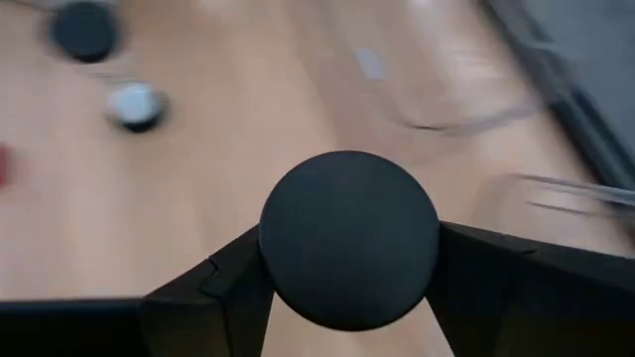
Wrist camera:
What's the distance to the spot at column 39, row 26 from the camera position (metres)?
Around 0.312 m.
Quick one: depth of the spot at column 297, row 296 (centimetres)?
Around 7.5 cm.
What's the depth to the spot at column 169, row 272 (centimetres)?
Around 25.2 cm.
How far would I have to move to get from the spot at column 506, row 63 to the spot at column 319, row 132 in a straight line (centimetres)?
Around 24.3 cm.
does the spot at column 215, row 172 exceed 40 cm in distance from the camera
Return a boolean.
False
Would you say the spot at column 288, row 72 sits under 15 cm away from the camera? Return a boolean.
False
